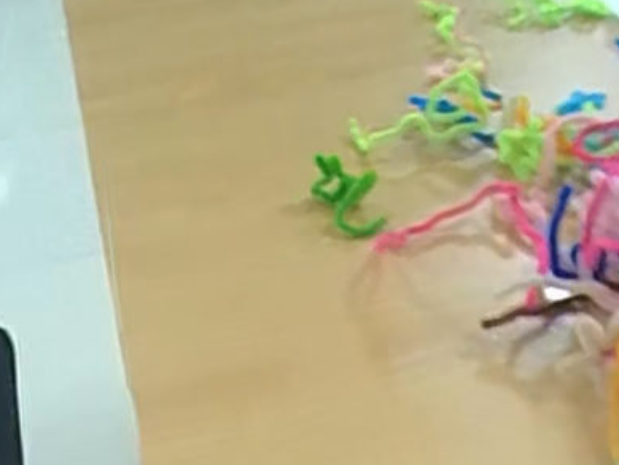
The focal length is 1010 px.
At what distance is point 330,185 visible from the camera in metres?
0.684

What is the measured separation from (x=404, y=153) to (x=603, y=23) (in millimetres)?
347

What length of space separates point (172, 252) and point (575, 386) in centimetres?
28.7

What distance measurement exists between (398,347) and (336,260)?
0.313 feet

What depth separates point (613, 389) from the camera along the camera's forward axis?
1.633 feet

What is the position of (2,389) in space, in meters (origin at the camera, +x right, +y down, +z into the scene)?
(-0.345, 0.176, 1.156)

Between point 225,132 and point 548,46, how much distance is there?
0.333 metres

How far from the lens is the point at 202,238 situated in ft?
2.237

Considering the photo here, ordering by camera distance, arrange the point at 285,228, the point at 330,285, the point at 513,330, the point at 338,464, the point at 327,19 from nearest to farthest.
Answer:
the point at 338,464 < the point at 513,330 < the point at 330,285 < the point at 285,228 < the point at 327,19

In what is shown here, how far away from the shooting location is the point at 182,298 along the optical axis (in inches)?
24.30

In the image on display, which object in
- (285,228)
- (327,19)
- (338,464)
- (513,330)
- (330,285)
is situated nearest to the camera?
(338,464)

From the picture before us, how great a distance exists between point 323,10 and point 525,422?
0.625m

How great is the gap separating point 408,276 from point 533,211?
4.05 inches

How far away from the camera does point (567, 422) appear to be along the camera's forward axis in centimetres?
49.4

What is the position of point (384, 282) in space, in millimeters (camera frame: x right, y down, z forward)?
(45, 30, 609)

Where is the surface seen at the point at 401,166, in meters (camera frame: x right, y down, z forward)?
(0.067, -0.048, 0.730)

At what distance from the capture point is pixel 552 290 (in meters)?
0.583

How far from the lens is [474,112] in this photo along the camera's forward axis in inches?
28.95

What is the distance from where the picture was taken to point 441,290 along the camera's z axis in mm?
602

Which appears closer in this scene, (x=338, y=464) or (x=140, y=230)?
(x=338, y=464)

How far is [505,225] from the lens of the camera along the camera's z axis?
645 mm

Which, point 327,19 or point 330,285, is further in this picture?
point 327,19

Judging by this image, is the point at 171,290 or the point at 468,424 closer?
the point at 468,424
